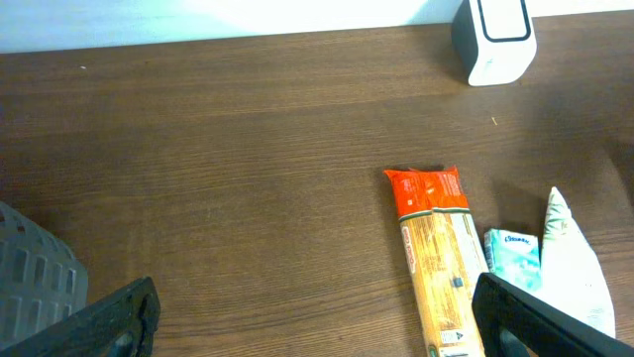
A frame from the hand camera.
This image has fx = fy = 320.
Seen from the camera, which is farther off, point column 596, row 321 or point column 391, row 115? Between point column 596, row 321 and point column 391, row 115, the one lying at greater depth is point column 391, row 115.
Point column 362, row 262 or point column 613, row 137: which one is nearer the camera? In this photo, of point column 362, row 262 and point column 613, row 137, the one closer to the camera is point column 362, row 262.
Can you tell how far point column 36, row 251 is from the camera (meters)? The depth of point column 36, row 251 is 0.247 metres.
